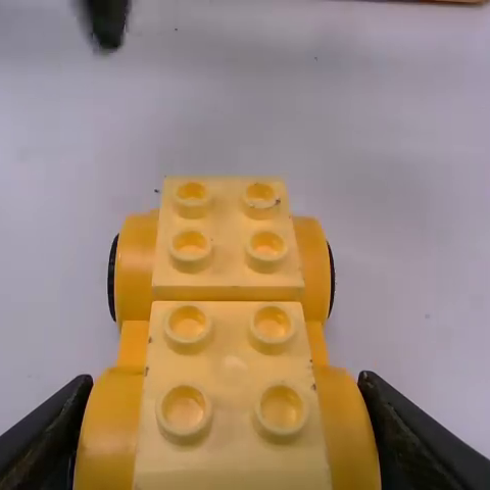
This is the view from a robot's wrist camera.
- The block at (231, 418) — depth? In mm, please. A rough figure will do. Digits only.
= 70
